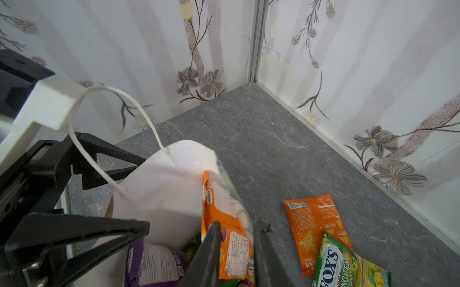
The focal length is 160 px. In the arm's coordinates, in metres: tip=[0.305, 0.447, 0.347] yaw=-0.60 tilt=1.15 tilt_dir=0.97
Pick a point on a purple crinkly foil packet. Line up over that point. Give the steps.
Purple crinkly foil packet: at (155, 267)
Going straight down, the gripper lands at: (231, 266)
Offset right in the picture ≈ -0.095 m
Offset up in the picture ≈ -0.009 m
Picture right, in the arm's axes = (cos(yaw), sin(yaw)) = (cos(-0.60), sin(-0.60)) = (0.825, -0.565)
Picture up, in the arm's axes = (-sin(yaw), cos(yaw)) = (0.565, 0.825)
Move = offset right × picture right + offset up × picture up = -0.095 × (0.825, -0.565) + (-0.009) × (0.565, 0.825) = (-0.083, 0.046) m
Target = tip + move = (0.305, 0.447) + (-0.083, 0.046) = (0.222, 0.493) m
Distance to move = √((-0.083)² + 0.046²) = 0.095 m
Lined up to begin with (within 0.02 m)? 0.095 ≥ 0.02, so no
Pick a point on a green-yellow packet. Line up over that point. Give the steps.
Green-yellow packet: at (342, 269)
Going straight down, the gripper lands at: (231, 266)
Offset right in the picture ≈ 0.222 m
Offset up in the picture ≈ -0.007 m
Picture right, in the arm's axes = (cos(yaw), sin(yaw)) = (cos(-0.60), sin(-0.60)) = (0.825, -0.565)
Picture up, in the arm's axes = (-sin(yaw), cos(yaw)) = (0.565, 0.825)
Move = offset right × picture right + offset up × picture up = 0.222 × (0.825, -0.565) + (-0.007) × (0.565, 0.825) = (0.179, -0.131) m
Target = tip + move = (0.305, 0.447) + (0.179, -0.131) = (0.484, 0.316) m
Distance to move = √(0.179² + (-0.131)²) = 0.222 m
Lined up to begin with (within 0.02 m)? 0.222 ≥ 0.02, so no
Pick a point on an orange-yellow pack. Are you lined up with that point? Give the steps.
Orange-yellow pack: at (313, 214)
Going straight down, the gripper lands at: (231, 266)
Offset right in the picture ≈ 0.193 m
Offset up in the picture ≈ 0.091 m
Picture right, in the arm's axes = (cos(yaw), sin(yaw)) = (cos(-0.60), sin(-0.60)) = (0.825, -0.565)
Picture up, in the arm's axes = (-sin(yaw), cos(yaw)) = (0.565, 0.825)
Move = offset right × picture right + offset up × picture up = 0.193 × (0.825, -0.565) + 0.091 × (0.565, 0.825) = (0.211, -0.034) m
Target = tip + move = (0.305, 0.447) + (0.211, -0.034) = (0.516, 0.413) m
Distance to move = √(0.211² + (-0.034)²) = 0.214 m
Lined up (within 0.02 m)? 0.214 ≥ 0.02, so no
